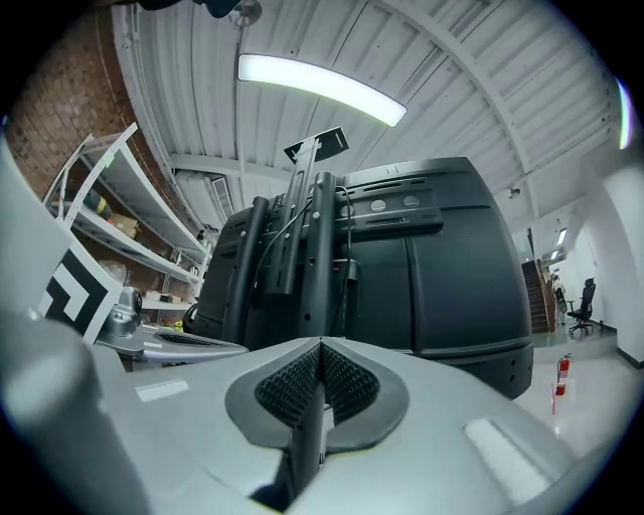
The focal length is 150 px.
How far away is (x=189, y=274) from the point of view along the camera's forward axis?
1.530 m

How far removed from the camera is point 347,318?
12.44 inches

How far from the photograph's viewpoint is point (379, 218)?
0.277 metres

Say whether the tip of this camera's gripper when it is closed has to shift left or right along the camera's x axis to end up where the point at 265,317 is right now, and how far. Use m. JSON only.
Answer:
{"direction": "left", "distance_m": 0.144}

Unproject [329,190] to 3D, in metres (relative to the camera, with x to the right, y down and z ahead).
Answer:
(0.014, -0.149, 0.304)

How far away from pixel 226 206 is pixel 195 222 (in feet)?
2.457

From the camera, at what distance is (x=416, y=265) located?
29.7 cm

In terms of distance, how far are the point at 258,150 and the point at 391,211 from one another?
1.895m

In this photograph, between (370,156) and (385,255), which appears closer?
(385,255)

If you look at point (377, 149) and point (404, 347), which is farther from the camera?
point (377, 149)

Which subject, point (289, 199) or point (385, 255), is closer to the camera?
point (385, 255)

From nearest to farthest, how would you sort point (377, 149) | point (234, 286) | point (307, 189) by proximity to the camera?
point (234, 286)
point (307, 189)
point (377, 149)

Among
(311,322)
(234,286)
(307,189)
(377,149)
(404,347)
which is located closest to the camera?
(311,322)

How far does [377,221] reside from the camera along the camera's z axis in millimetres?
277

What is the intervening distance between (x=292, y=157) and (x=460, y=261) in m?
0.694

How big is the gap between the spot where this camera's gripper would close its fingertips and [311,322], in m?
0.117

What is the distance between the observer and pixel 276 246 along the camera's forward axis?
14.34 inches

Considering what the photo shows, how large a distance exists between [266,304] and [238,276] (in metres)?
0.107

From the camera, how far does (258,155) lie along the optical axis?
152.4cm

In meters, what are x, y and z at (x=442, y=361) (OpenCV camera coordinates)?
(0.213, 0.180, 0.200)

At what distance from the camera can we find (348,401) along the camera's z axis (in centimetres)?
7.1

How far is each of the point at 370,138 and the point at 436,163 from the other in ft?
4.341

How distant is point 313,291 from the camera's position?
232 mm

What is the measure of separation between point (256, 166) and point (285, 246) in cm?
186.4

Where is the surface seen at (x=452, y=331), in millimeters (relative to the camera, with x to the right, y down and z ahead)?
(245, 134, 221)

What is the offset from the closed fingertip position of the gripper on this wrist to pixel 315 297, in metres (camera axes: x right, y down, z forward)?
(-0.004, 0.003, 0.122)

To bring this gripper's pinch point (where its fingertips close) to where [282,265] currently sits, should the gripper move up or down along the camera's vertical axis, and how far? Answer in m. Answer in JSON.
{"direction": "up", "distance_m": 0.044}
